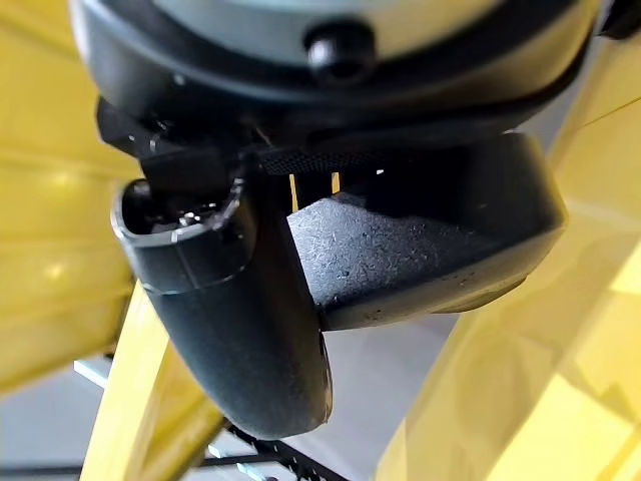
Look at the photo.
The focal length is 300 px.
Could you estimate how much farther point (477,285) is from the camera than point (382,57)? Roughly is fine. 3cm.
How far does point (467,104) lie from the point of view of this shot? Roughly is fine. 5cm.
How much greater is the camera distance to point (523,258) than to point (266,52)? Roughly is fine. 3cm.
